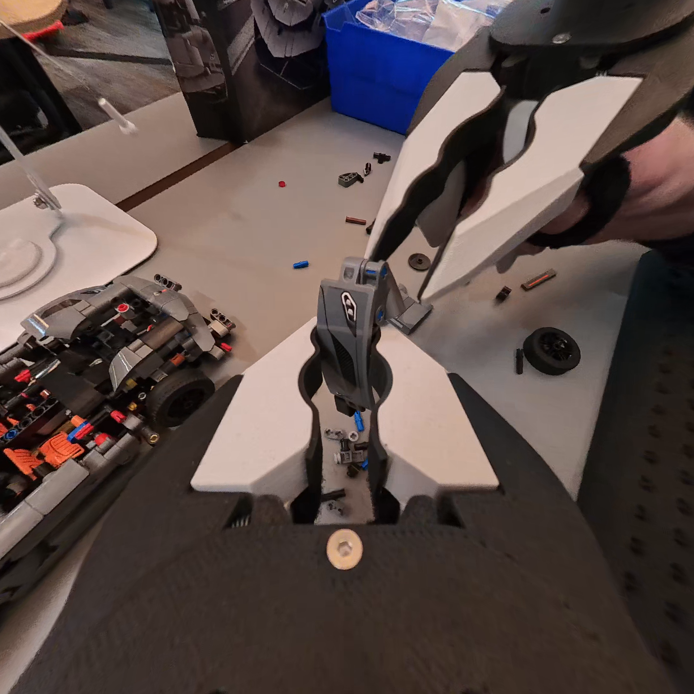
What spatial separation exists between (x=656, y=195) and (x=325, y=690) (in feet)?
0.792

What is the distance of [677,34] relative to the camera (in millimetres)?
100

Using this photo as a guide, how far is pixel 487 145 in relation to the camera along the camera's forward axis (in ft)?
0.460

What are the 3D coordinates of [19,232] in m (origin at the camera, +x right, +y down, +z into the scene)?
(-0.326, -0.114, 0.290)

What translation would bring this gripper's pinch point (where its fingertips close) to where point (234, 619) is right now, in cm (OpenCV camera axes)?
(-1.6, 5.5, -11.0)

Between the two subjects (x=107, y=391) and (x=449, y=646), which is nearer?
(x=449, y=646)

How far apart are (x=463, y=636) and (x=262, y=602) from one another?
0.029 m

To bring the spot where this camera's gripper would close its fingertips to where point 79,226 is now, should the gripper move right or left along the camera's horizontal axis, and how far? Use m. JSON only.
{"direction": "left", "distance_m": 0.277}

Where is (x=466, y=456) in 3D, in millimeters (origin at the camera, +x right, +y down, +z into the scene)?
(28, 26, 69)

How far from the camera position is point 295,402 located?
3.29 inches

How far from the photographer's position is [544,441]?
0.752 ft

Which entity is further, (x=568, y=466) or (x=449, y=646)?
(x=568, y=466)

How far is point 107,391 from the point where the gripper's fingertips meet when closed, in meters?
0.168

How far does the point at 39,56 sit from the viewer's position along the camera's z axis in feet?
6.562

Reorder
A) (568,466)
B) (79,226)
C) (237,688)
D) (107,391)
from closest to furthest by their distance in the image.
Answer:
(237,688) → (107,391) → (568,466) → (79,226)

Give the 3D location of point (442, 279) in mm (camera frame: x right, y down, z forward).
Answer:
(35, -24, 105)

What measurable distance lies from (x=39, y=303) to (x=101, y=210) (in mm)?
124

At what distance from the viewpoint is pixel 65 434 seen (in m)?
0.190

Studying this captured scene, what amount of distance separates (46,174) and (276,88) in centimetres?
30.1

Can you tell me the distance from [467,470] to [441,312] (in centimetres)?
23.6

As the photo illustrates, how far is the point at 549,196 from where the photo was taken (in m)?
0.097

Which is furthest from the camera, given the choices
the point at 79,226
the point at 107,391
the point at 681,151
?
the point at 79,226

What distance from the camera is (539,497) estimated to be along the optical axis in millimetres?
60

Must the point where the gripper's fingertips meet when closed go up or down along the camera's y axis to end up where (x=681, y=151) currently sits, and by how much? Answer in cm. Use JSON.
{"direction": "up", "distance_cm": 7.7}

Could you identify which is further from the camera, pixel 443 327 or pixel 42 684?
pixel 443 327

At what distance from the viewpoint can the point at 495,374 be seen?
0.836 ft

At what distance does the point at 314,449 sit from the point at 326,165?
0.415 metres
